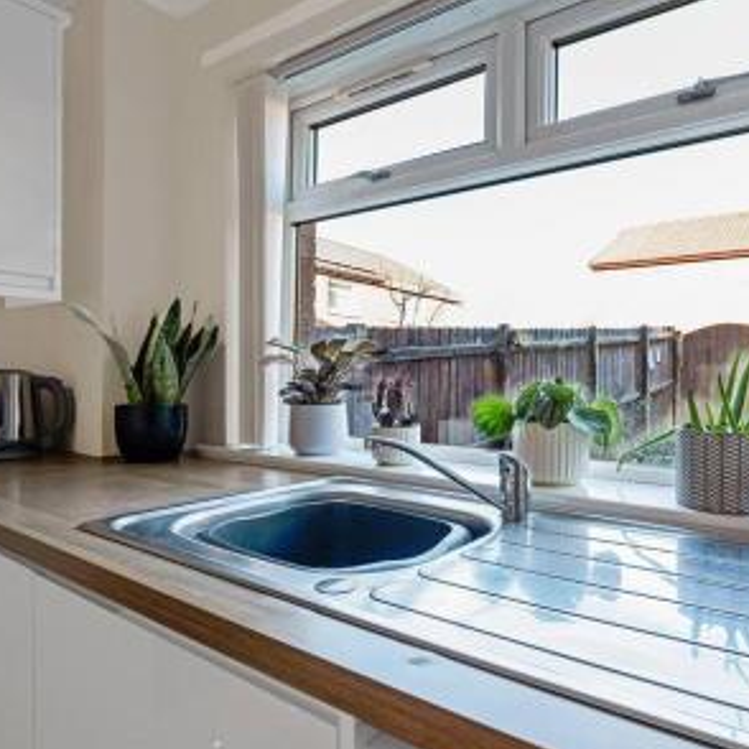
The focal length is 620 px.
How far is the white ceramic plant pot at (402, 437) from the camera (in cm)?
149.3
